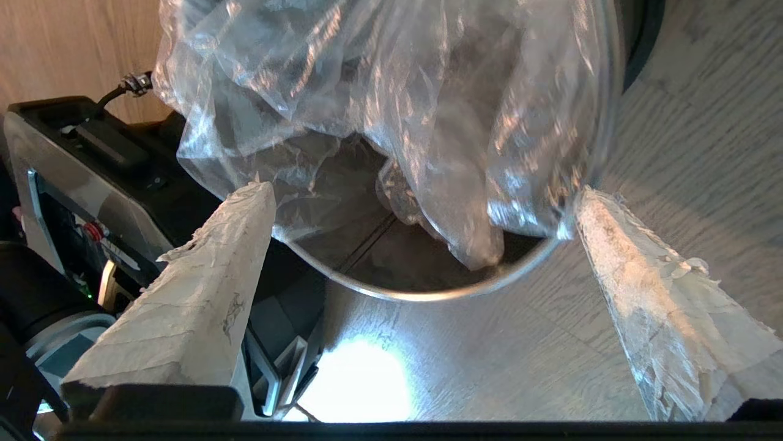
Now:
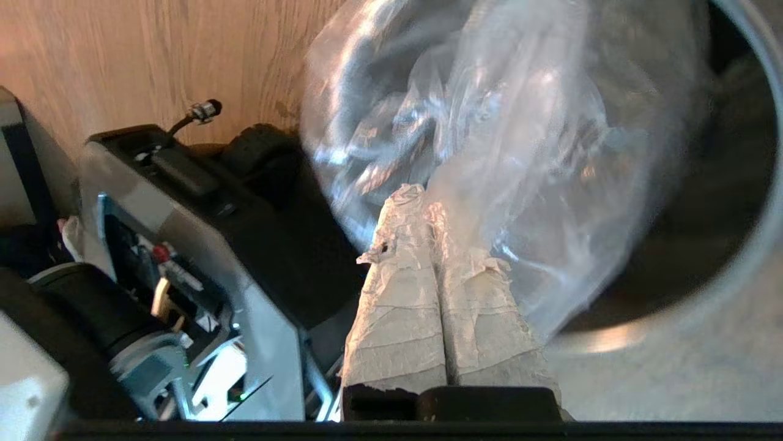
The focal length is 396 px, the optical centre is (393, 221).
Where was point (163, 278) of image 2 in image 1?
[109, 260]
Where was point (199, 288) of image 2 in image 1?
[137, 267]
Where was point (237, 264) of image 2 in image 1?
[163, 239]
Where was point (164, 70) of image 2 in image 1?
[111, 45]
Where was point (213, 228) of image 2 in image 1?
[137, 201]
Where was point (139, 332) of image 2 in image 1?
[63, 312]
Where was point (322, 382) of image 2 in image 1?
[268, 367]
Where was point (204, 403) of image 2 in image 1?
hidden
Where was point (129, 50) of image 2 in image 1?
[74, 24]
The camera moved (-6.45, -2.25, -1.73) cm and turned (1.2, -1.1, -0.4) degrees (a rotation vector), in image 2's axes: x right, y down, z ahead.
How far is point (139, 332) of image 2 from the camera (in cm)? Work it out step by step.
Same point in image 1: (63, 312)
Lens distortion: small
Without the rotation = (63, 312) rotated by (-1.2, 1.1, 0.4) degrees = (73, 317)
Disparity in x = 73 - 139 = -66 px
Pixels from centre = 73 - 393 = -320 px
Depth = (focal length × move right - pixels from centre × move ahead) / disparity = (396 × (-6.45) - (-320) × (-1.73)) / (-66) = (-2554.2 - 553.6) / (-66) = -3107.8 / (-66) = 47.1 cm
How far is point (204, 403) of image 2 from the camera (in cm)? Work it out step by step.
Same point in image 1: hidden, so can't triangulate
Depth ≈ 67.4 cm
